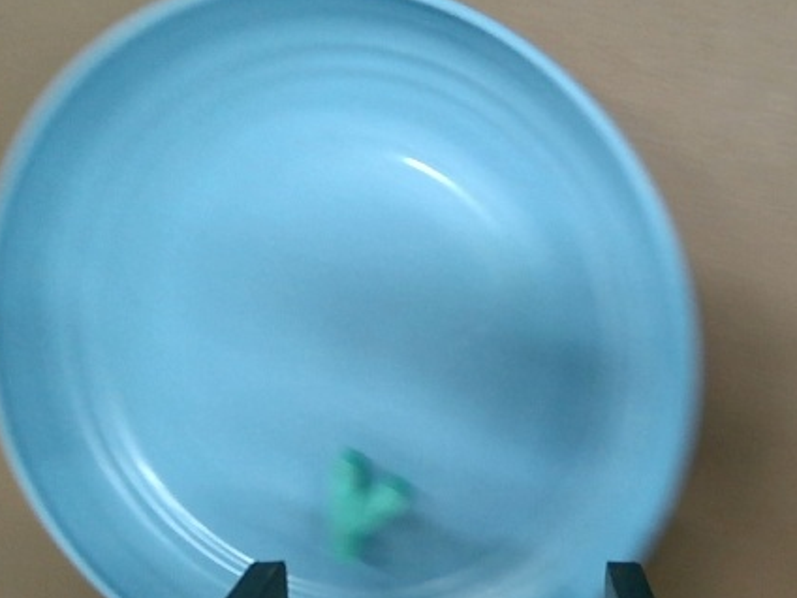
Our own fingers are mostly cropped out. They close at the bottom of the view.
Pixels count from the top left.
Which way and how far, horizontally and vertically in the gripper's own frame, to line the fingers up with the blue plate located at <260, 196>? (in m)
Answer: Left 0.055 m, then up 0.092 m.
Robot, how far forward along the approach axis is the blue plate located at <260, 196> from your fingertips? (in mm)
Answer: 51 mm.
